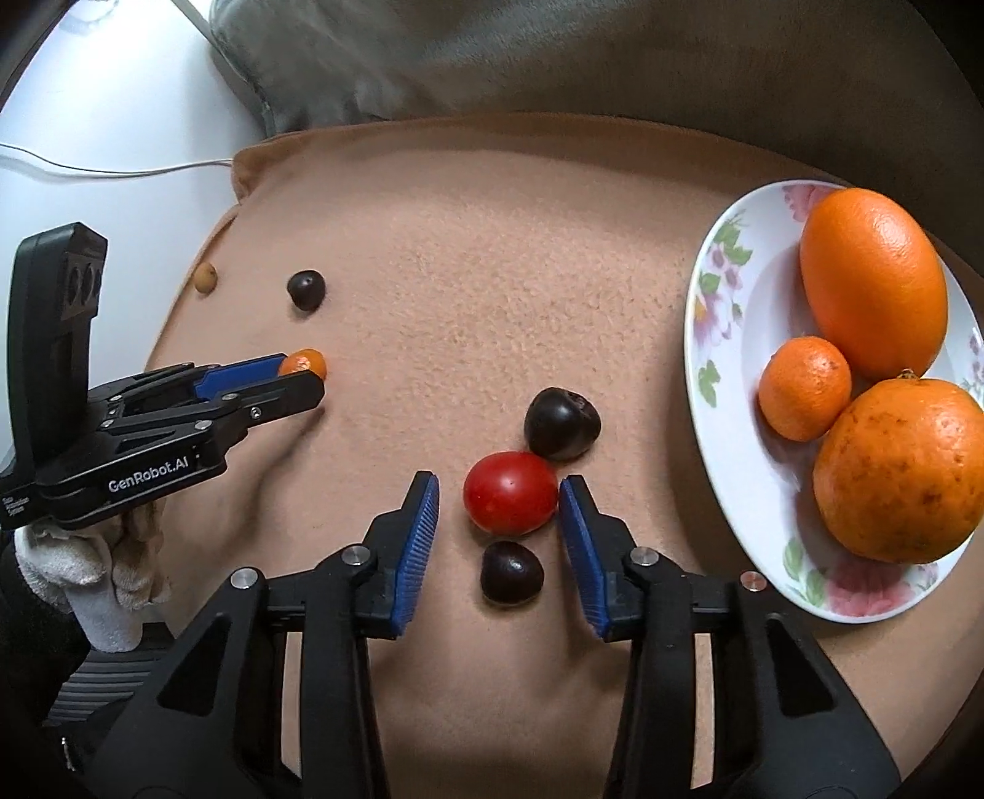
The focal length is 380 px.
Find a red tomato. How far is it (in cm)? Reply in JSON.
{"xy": [510, 491], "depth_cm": 11.5}
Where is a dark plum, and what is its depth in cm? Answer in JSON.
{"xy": [561, 423], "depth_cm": 12.2}
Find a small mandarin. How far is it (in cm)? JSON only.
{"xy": [804, 388], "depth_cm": 8.8}
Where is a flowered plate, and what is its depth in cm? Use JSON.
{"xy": [726, 343], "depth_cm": 11.2}
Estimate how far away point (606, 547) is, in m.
0.082
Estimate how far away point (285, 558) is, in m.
0.161
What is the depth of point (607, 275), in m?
0.154
